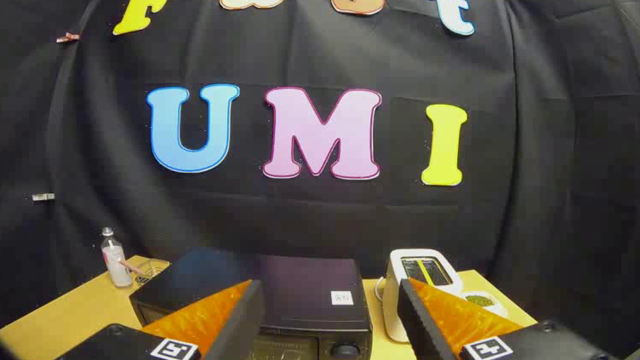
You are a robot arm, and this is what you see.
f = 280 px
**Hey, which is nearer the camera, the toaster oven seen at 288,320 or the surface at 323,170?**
toaster oven seen at 288,320

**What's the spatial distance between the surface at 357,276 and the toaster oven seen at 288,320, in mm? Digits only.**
159

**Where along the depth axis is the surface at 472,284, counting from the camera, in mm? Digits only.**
622

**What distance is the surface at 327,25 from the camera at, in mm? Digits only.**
787

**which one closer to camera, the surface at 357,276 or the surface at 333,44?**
surface at 357,276

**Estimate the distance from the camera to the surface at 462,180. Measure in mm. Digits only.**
854

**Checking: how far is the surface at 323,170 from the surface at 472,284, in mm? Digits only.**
571

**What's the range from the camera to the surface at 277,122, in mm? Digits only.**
801

